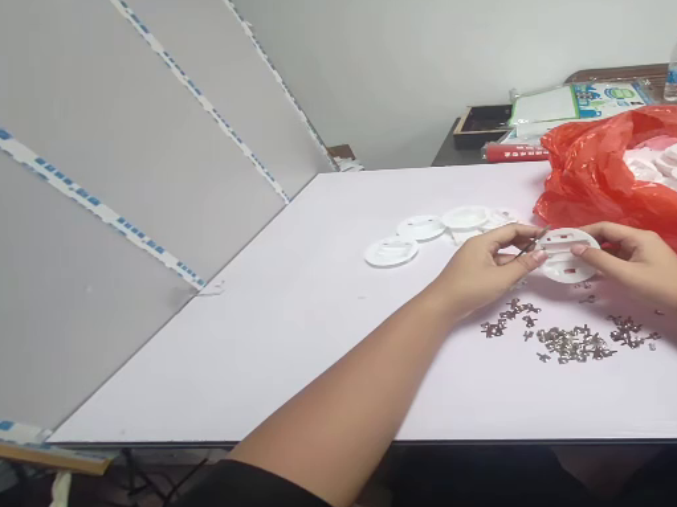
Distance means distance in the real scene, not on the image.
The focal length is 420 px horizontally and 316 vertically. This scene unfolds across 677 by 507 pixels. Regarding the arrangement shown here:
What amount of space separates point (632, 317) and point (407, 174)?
0.518 meters

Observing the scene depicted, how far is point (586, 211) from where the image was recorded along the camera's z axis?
1.427ft

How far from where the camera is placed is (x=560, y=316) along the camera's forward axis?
1.250 feet

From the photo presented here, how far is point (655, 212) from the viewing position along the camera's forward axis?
0.309m

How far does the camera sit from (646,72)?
1.027 metres

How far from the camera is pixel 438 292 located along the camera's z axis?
364 millimetres

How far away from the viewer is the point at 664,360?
0.967 feet

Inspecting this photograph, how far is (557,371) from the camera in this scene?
1.090 ft

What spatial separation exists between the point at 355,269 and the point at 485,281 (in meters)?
0.239

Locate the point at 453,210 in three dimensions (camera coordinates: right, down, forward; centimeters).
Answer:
(15.4, -8.2, 59.2)

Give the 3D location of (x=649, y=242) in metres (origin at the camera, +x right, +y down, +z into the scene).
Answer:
(0.247, -0.010, 0.286)

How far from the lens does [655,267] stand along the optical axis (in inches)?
10.85

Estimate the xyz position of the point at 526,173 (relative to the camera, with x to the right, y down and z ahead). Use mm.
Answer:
(290, -175, 628)

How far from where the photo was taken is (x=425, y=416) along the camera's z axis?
0.355 meters
